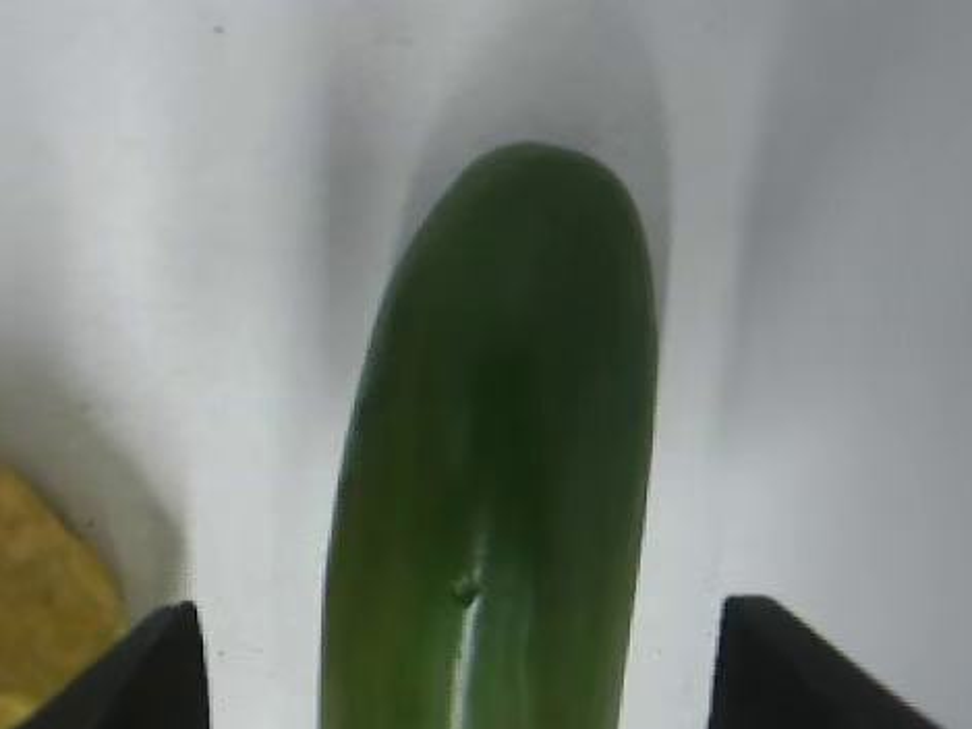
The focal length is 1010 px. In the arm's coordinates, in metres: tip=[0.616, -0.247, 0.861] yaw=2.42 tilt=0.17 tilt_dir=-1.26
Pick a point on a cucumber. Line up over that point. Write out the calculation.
Cucumber: at (496, 539)
Going straight down, the gripper lands at: (471, 614)
Offset right in the picture ~ 0.003 m
Offset up in the picture ~ 0.010 m
Picture right, in the arm's axes = (cos(yaw), sin(yaw)) = (cos(2.42), sin(2.42)) = (-0.751, 0.661)
Picture up, in the arm's axes = (-sin(yaw), cos(yaw)) = (-0.661, -0.751)
Move = offset right * picture right + offset up * picture up = 0.003 * (-0.751, 0.661) + 0.010 * (-0.661, -0.751) = (-0.009, -0.006) m
Goal = tip + move = (0.616, -0.247) + (-0.009, -0.006) = (0.607, -0.253) m
Length of the move = sqrt((-0.009)**2 + (-0.006)**2) = 0.011 m
Lined up before the move (within 0.02 m)? 0.011 < 0.02, so yes
